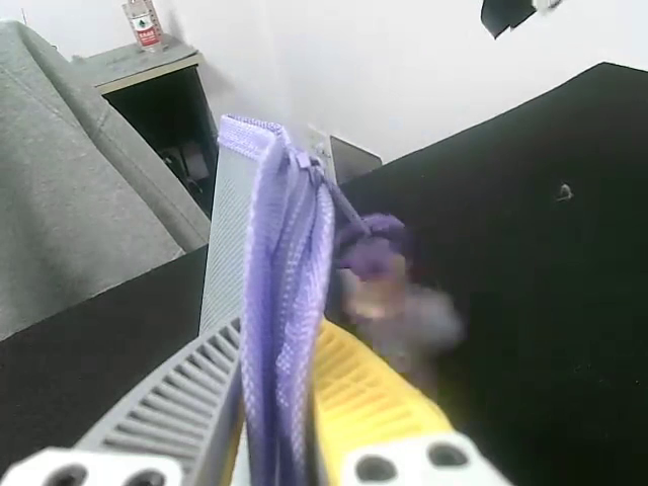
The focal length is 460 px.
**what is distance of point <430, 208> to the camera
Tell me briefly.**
Around 40.4 cm.

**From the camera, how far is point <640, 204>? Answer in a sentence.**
That's 35.3 cm.

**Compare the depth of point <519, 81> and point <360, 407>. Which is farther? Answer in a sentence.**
Point <519, 81> is the farther one.

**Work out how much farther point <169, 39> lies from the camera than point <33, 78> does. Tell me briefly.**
by 131.5 cm

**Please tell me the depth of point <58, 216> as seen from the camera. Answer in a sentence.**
Its depth is about 47.1 cm.

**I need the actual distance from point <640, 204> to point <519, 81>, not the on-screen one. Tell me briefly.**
Roughly 50.4 cm.

